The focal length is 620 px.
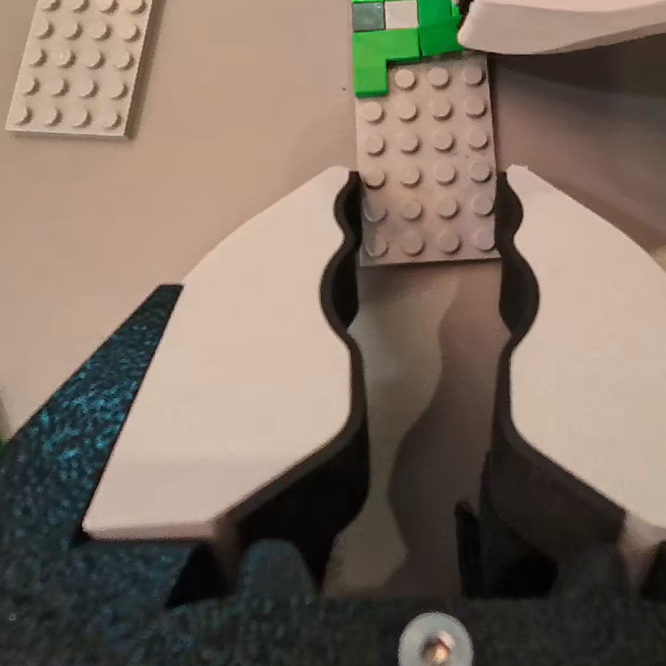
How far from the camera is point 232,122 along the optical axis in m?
0.156

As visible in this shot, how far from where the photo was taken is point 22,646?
0.209 feet

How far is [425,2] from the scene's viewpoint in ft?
0.451

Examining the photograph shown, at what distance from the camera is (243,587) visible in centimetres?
6.4

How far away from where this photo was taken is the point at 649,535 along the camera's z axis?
63 mm

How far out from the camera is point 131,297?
0.521 ft

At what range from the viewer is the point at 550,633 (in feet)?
0.178

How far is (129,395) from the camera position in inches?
3.28

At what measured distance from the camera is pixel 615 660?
0.052 metres
